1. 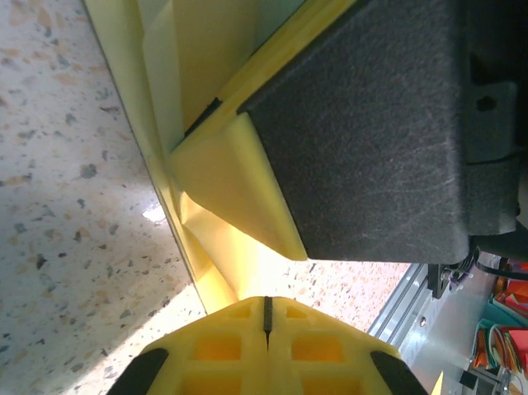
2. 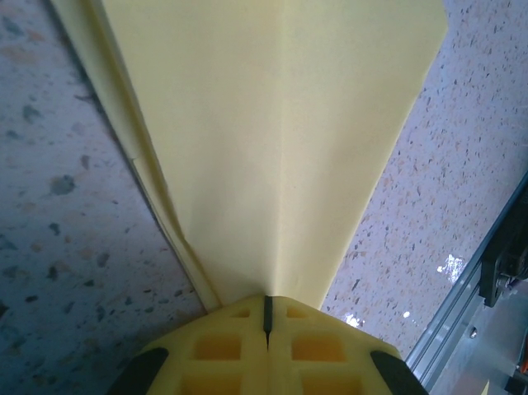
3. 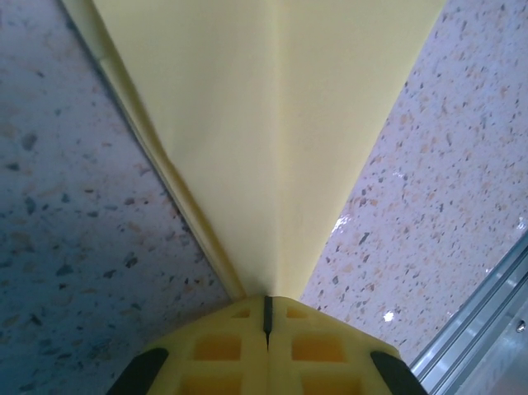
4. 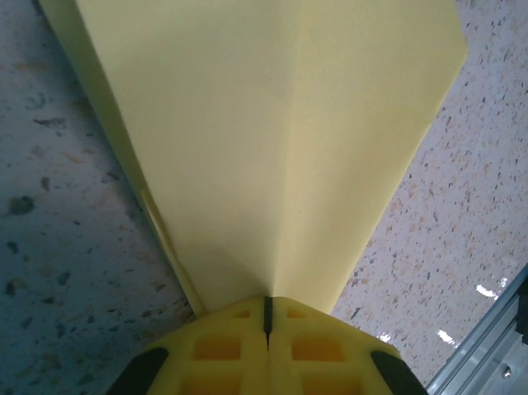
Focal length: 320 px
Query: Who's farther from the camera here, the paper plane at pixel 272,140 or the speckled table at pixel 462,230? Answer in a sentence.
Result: The more distant is the speckled table.
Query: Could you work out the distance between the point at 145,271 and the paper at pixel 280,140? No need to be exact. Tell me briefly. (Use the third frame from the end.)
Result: 0.05 m or so.
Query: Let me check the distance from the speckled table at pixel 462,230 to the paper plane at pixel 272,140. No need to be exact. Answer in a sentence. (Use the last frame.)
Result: It's about 0.13 m.
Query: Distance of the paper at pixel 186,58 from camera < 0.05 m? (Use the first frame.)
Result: no
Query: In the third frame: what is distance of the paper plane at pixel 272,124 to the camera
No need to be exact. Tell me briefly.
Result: Approximately 0.08 m.
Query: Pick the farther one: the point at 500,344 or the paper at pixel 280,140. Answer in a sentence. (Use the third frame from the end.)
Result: The more distant is the point at 500,344.
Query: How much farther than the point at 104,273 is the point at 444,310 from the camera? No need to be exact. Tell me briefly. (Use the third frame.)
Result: About 0.10 m further away.
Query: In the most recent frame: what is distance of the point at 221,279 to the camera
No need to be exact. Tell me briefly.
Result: Around 0.08 m.
